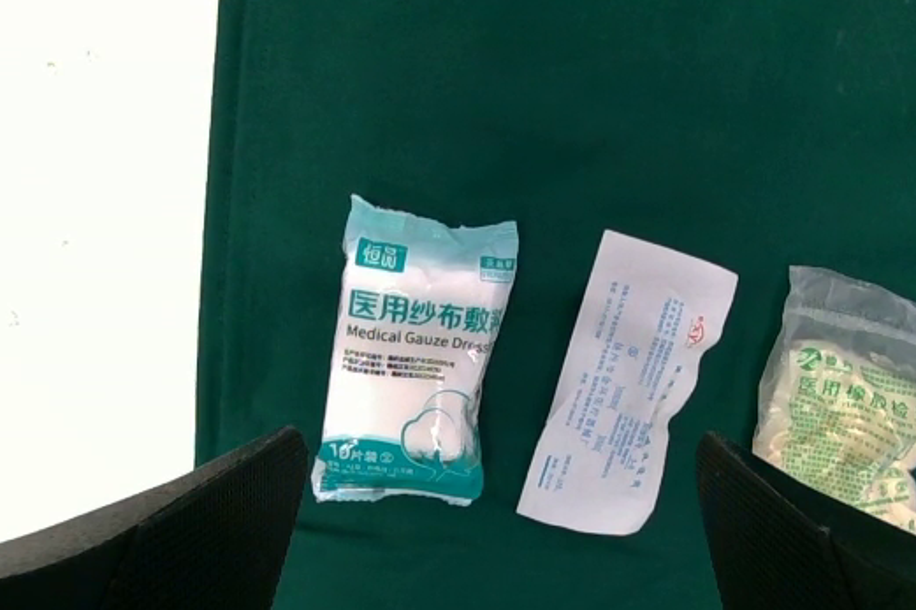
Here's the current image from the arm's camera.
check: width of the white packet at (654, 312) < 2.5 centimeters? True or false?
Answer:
False.
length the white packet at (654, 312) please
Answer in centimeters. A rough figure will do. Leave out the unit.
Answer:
11
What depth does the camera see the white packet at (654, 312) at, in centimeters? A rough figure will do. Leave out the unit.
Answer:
25
